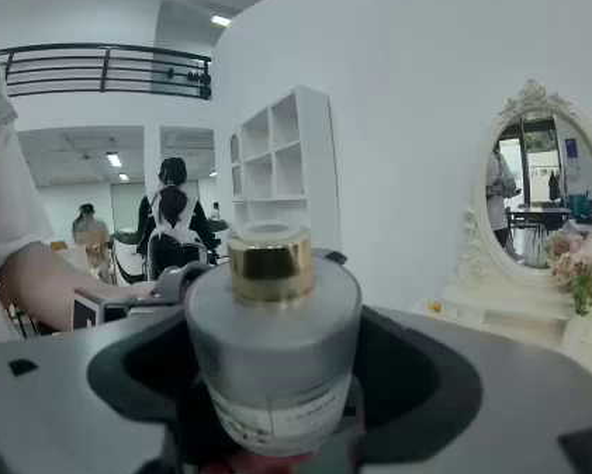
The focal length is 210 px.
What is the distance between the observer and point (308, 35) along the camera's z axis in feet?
3.579

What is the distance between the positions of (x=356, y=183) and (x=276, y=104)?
27.01 inches

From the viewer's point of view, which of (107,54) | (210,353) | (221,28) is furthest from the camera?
(221,28)

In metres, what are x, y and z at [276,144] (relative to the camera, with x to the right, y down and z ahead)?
(-0.117, -0.575, 1.230)

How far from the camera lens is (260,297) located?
0.068 meters

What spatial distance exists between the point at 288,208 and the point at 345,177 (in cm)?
39.1

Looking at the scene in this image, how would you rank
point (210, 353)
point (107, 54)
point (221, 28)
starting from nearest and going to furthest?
point (210, 353)
point (107, 54)
point (221, 28)

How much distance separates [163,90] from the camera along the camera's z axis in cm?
222.2

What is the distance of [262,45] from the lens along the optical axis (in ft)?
4.858

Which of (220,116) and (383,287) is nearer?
(383,287)

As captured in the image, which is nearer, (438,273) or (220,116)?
(438,273)

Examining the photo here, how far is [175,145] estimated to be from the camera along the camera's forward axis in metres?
3.283

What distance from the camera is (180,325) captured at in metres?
0.070

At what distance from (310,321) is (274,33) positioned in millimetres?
2173

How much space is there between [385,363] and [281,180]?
1.290 meters

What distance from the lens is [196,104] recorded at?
244.3 cm

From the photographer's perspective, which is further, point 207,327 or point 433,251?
point 433,251

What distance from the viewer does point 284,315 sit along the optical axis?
6.8 cm

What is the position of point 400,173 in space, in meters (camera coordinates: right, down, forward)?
(0.498, -0.287, 0.932)

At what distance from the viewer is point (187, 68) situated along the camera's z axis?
2323mm

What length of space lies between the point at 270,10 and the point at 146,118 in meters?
1.961

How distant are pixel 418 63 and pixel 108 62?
11.671ft

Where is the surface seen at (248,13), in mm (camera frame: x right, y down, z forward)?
(-474, -2424, 1526)
